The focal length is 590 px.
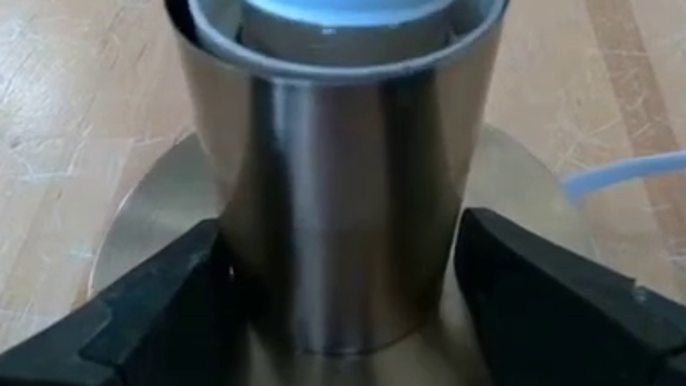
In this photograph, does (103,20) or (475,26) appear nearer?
(475,26)

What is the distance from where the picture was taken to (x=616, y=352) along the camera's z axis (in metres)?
0.068

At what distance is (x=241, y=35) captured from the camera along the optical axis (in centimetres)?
6.7

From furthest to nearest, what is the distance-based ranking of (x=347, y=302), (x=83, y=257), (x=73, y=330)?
(x=83, y=257) > (x=347, y=302) > (x=73, y=330)

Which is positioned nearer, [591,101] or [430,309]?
[430,309]

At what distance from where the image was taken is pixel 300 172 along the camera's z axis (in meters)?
0.070

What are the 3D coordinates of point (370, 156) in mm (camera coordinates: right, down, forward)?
(3, -4, 68)

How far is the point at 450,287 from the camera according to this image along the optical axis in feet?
0.353

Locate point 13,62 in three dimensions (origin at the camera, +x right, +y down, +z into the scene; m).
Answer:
(-0.105, -0.042, 0.174)

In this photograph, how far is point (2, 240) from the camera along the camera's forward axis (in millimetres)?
132

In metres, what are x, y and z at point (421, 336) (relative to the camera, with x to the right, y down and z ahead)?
(0.013, 0.024, 0.102)

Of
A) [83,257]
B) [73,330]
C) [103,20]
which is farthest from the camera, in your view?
[103,20]

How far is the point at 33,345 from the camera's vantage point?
0.196ft

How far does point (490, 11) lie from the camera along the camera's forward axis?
0.067 meters

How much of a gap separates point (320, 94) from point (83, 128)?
116 mm

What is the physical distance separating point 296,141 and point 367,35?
14 mm

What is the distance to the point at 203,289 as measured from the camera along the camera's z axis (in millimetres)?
83

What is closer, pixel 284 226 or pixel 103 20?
pixel 284 226

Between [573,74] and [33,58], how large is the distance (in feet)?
0.526

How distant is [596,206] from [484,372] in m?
0.052

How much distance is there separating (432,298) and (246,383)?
0.113ft

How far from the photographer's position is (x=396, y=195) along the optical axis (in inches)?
2.95
